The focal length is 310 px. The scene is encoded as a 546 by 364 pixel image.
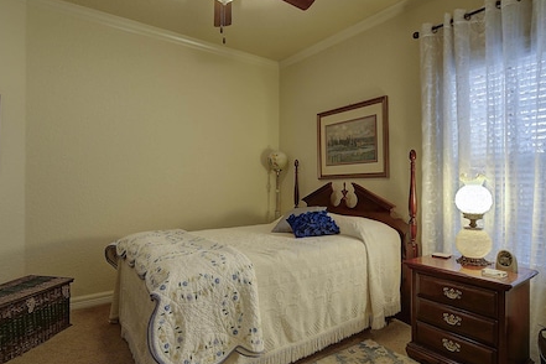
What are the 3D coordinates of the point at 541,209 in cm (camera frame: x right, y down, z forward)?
(161, 17, 182)

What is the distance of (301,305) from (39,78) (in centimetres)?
290

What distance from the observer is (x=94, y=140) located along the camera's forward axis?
295 cm

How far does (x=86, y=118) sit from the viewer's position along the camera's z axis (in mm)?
2909

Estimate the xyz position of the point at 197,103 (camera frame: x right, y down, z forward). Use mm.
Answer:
(-860, -899, 3528)

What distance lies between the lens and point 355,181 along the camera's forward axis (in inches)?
126

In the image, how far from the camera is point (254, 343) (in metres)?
1.60

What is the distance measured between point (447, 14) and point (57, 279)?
12.2 feet

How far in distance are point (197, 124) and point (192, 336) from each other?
8.32 ft

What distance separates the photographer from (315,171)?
369 centimetres

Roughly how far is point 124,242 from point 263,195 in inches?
81.1

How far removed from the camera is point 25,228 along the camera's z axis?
8.73 ft

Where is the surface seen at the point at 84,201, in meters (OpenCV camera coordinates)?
(-1.76, 0.18, 2.91)

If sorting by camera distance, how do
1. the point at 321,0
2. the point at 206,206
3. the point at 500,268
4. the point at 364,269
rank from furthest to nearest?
1. the point at 206,206
2. the point at 321,0
3. the point at 364,269
4. the point at 500,268

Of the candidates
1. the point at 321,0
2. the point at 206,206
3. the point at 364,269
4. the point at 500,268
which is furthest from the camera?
the point at 206,206

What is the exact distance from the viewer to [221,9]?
2148mm

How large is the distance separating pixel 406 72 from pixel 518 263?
173cm

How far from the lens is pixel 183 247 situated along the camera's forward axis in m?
1.94

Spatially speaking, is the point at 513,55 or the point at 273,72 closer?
the point at 513,55

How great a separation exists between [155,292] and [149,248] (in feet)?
1.85

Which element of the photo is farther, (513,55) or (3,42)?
(3,42)

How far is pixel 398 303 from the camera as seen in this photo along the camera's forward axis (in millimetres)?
2459

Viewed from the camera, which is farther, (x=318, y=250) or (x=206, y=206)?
(x=206, y=206)
